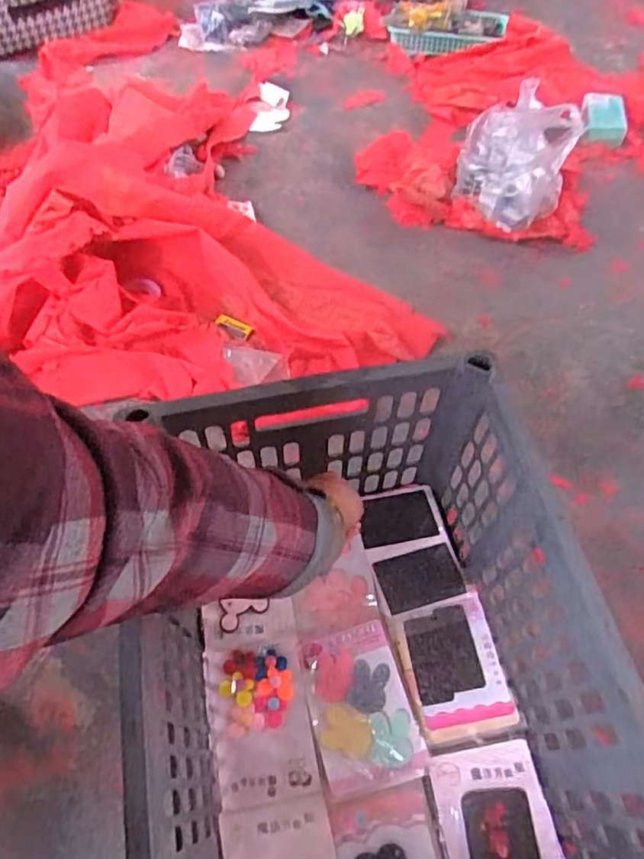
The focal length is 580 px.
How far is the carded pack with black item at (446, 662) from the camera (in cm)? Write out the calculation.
Endpoints: (429, 605), (476, 740)
Actual size ≈ 14.3 cm
Size in the image = √((476 - 429)² + (740 - 605)²) = 143 px
Depth = focal length · actual size / size in the image = 580 · 14.3 / 143 = 58.0 cm
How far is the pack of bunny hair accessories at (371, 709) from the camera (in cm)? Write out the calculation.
Endpoints: (333, 633), (383, 789)
Actual size ≈ 15.9 cm
Size in the image = √((383 - 333)² + (789 - 633)²) = 164 px
Depth = focal length · actual size / size in the image = 580 · 15.9 / 164 = 56.2 cm
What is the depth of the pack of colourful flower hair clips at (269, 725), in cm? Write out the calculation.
Endpoints: (243, 644), (272, 802)
Actual size ≈ 15.4 cm
Size in the image = √((272 - 243)² + (802 - 644)²) = 161 px
Depth = focal length · actual size / size in the image = 580 · 15.4 / 161 = 55.5 cm
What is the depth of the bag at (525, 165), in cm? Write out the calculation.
Endpoints: (537, 79), (486, 221)
Actual size ≈ 24.3 cm
Size in the image = √((537 - 486)² + (221 - 79)²) = 151 px
Depth = focal length · actual size / size in the image = 580 · 24.3 / 151 = 93.3 cm
